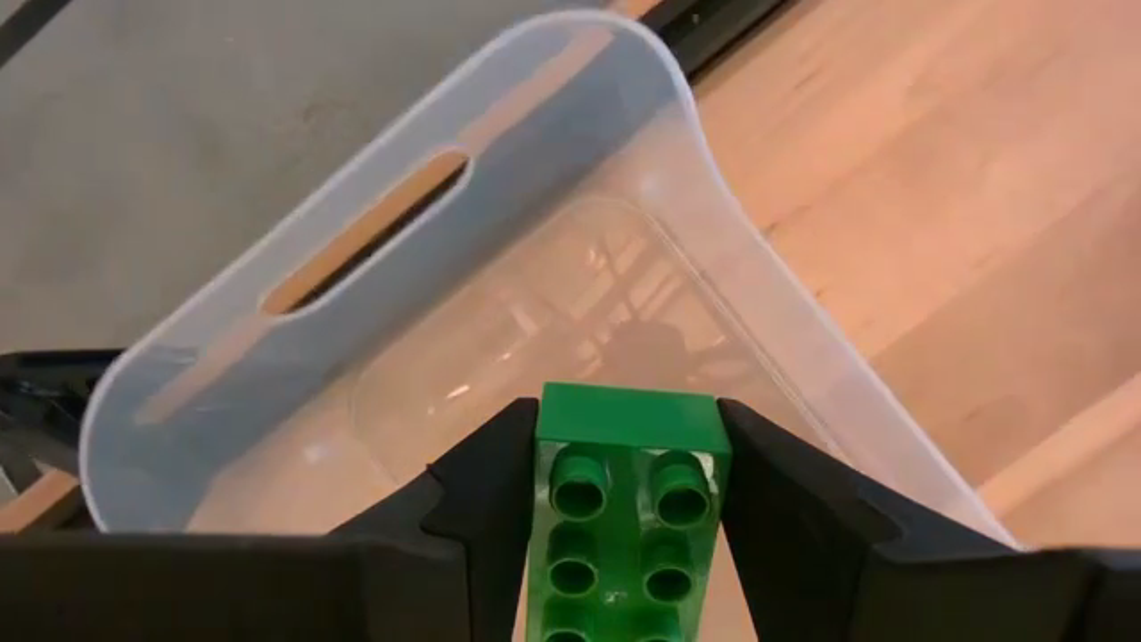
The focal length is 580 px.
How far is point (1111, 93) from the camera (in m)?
0.170
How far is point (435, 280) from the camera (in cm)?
19.1
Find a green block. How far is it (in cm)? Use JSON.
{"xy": [632, 444], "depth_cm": 8.6}
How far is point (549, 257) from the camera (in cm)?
18.8
